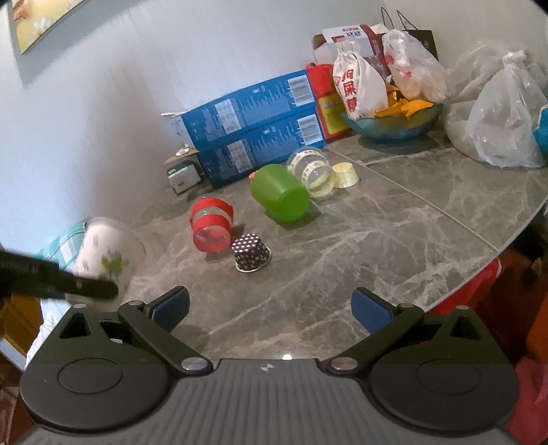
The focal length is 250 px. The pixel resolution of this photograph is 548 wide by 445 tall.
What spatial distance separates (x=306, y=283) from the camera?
0.876 ft

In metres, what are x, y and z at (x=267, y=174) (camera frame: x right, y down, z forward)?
(-0.006, -0.083, 0.382)

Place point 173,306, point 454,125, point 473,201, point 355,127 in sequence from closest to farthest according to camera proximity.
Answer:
point 173,306 < point 473,201 < point 454,125 < point 355,127

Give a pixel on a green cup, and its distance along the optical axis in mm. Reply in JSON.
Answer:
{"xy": [281, 194], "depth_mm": 348}

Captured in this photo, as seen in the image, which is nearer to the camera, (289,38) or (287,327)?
(287,327)

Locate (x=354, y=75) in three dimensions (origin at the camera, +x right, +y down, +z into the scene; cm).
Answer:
(17.1, -31.6, 43.7)

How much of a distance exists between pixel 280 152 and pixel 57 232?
0.964 m

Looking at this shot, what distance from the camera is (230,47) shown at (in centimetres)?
66.7

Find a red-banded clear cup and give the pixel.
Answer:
[210, 226]

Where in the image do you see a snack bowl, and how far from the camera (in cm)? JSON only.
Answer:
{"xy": [393, 127], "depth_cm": 42.3}

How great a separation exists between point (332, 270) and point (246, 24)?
819mm

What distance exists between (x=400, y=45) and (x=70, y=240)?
1.140m

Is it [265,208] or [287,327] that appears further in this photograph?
[265,208]

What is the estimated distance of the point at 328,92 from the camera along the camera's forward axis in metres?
0.573

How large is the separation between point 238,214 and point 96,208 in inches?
27.57

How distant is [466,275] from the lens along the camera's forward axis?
0.190 meters

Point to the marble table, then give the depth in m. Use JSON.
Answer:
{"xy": [376, 240], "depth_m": 0.280}

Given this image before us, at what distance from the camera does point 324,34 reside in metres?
0.604

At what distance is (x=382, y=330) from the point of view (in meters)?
0.071

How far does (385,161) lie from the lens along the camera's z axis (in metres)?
0.433

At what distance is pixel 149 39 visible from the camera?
587 mm
